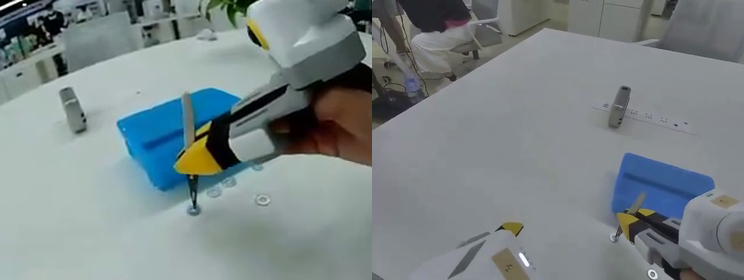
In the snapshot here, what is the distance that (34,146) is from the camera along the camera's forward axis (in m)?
0.45

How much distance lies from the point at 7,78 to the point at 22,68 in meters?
0.18

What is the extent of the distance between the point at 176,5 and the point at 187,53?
2.92 metres

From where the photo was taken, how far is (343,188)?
255mm

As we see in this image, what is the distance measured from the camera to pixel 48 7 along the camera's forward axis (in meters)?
3.93

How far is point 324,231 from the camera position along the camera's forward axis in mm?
212

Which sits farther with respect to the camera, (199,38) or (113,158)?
(199,38)

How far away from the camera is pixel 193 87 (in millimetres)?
575

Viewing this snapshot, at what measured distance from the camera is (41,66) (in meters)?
2.29

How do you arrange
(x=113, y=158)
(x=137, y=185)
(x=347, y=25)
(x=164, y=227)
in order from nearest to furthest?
(x=347, y=25)
(x=164, y=227)
(x=137, y=185)
(x=113, y=158)

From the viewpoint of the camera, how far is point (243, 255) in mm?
208

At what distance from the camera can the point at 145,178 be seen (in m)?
0.32

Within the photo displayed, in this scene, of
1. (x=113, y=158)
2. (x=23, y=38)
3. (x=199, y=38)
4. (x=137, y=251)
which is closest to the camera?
(x=137, y=251)

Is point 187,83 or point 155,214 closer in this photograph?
point 155,214

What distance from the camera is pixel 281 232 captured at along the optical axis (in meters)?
0.22

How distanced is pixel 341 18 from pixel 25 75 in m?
2.66

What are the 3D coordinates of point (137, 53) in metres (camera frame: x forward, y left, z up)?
(1.044, 0.204, 0.380)

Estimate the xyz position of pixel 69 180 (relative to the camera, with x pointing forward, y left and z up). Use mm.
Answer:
(339, 171, -57)

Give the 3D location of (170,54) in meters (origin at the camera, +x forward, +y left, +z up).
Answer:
(0.905, 0.051, 0.318)

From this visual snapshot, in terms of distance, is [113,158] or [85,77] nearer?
[113,158]

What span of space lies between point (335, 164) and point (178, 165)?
216 mm

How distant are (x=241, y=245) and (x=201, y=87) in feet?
1.35

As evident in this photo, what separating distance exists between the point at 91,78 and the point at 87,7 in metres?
4.44
